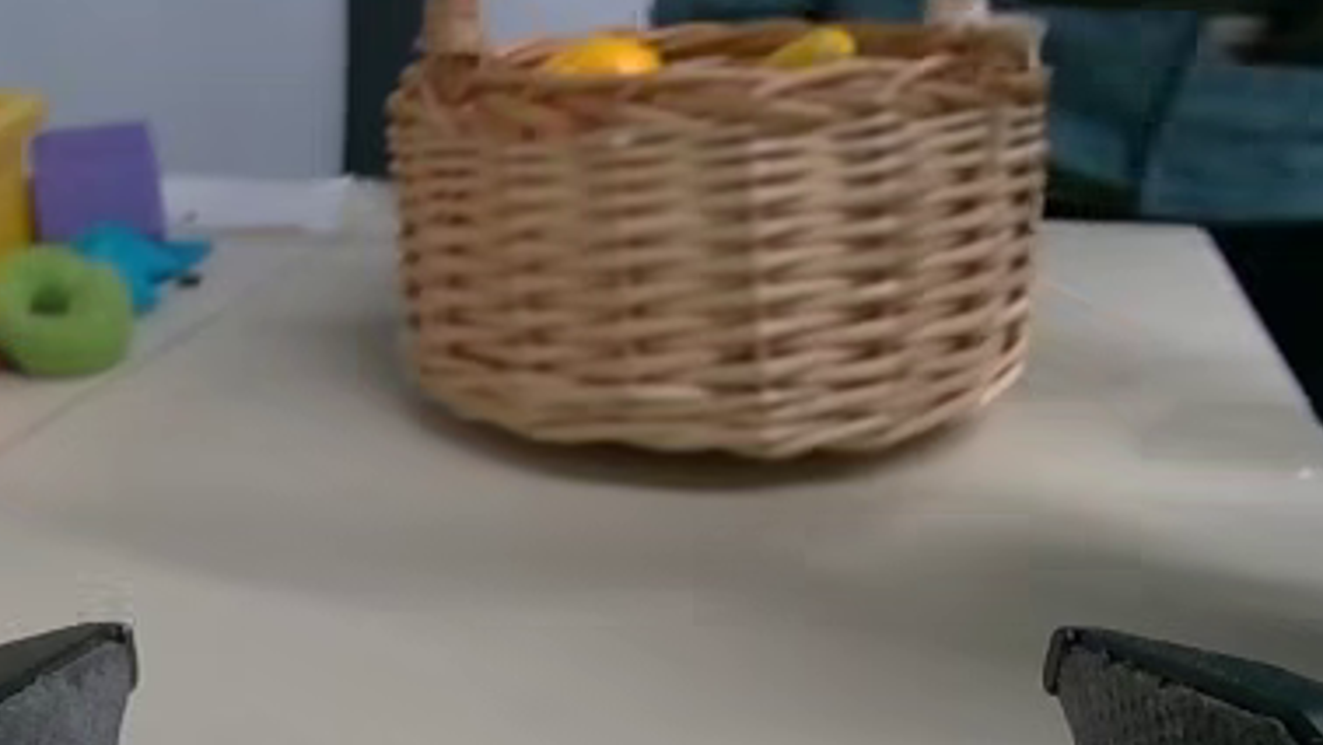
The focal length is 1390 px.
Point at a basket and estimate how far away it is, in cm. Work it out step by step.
Location: (722, 253)
Opposite edges: (394, 137), (1046, 79)
Apparent size = sqrt((1046 - 394)^2 + (137 - 79)^2) = 655 px
Actual size: about 17.9 cm
Depth = focal length * actual size / apparent size = 1390 * 17.9 / 655 = 38.0 cm
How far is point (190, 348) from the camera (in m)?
0.51
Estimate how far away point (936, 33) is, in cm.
43.4
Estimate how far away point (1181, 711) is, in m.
0.09
